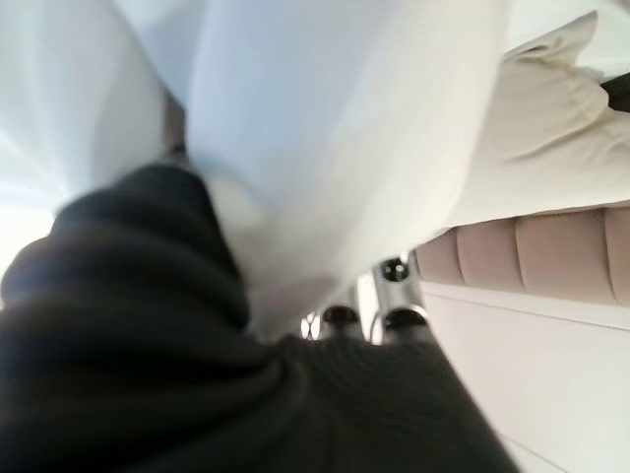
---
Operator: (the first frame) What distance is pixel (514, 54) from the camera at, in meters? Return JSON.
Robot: {"result_m": 0.40}
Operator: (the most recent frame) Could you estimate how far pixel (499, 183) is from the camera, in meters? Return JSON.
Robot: {"result_m": 0.55}
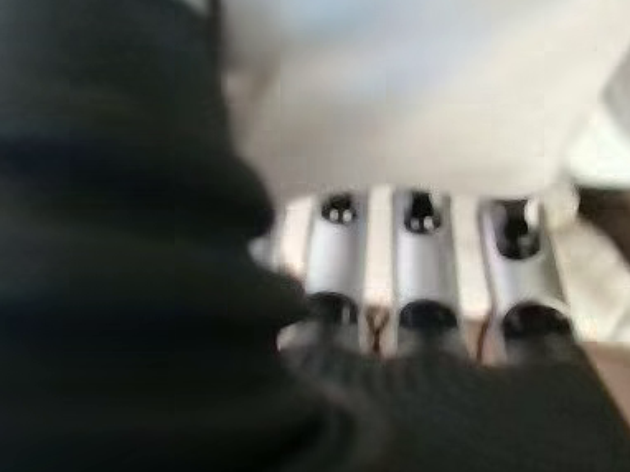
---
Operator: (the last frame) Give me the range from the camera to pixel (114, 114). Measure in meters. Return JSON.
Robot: {"result_m": 0.05}
